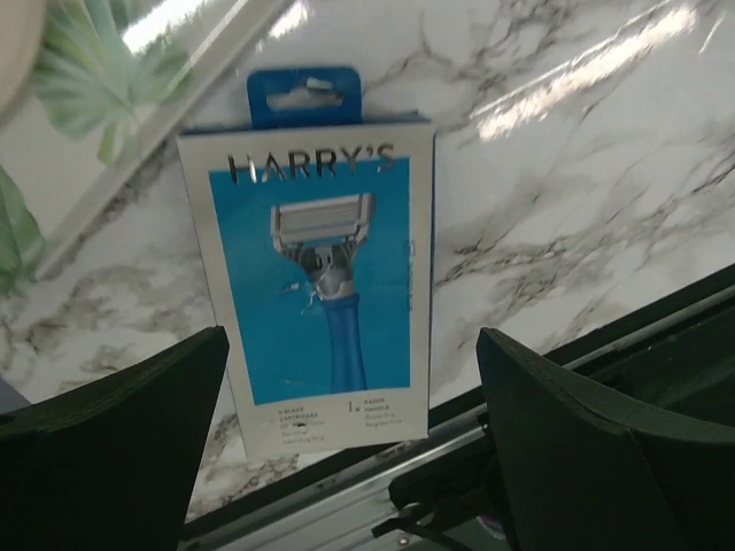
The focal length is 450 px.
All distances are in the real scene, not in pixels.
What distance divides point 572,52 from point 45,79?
25.0 cm

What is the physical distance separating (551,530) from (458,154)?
193 millimetres

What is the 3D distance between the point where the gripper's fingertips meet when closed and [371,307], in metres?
0.090

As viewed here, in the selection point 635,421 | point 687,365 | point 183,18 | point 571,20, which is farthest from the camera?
point 687,365

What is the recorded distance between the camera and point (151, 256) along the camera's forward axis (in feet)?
0.802

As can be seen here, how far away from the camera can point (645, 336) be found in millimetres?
322

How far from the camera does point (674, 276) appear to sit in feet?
0.978

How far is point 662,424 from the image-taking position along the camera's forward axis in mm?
70

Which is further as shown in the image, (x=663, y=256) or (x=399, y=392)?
(x=663, y=256)

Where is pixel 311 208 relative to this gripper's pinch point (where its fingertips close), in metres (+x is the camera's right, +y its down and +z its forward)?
(-0.021, -0.053, 0.061)

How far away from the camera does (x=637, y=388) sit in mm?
339

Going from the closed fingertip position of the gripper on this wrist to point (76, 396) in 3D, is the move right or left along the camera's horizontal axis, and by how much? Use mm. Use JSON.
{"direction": "left", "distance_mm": 53}

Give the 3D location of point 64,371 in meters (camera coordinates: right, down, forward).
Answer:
(-0.184, 0.054, 0.268)

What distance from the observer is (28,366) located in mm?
263

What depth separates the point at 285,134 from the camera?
19.3cm

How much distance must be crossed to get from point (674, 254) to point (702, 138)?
7.3cm

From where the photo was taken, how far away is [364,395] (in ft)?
0.862

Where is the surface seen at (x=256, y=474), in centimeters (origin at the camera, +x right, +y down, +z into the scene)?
(-8.3, 14.1, 32.6)

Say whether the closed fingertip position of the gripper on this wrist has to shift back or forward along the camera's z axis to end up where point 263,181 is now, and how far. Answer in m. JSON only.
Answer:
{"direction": "forward", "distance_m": 0.052}

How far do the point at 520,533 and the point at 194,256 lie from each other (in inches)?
8.13

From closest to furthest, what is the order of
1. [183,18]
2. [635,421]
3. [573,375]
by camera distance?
[635,421], [573,375], [183,18]

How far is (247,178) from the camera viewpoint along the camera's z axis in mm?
199

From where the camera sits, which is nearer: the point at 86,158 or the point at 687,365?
the point at 86,158

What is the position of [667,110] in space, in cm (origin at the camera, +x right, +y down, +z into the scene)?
(16.5, -9.5, 24.8)

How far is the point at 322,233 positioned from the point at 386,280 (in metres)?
0.042

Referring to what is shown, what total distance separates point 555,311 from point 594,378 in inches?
2.93

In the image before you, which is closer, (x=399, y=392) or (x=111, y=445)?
(x=111, y=445)
